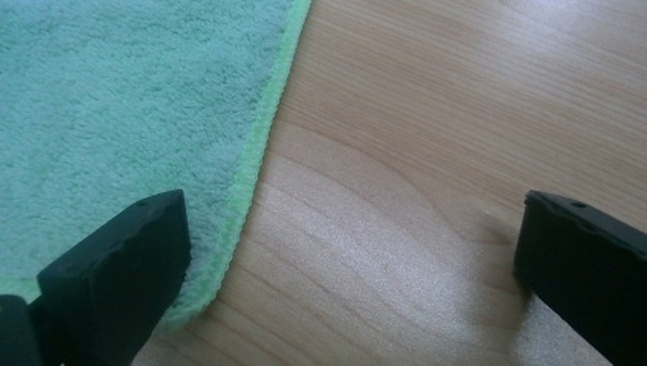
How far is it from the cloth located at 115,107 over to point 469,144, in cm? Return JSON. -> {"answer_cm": 11.7}
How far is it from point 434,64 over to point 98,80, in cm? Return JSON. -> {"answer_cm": 12.0}
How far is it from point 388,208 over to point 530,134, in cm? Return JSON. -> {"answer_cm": 5.8}
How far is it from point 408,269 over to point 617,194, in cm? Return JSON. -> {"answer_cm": 7.3}
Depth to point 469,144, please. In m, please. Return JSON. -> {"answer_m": 0.113}
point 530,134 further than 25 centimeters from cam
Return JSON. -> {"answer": false}
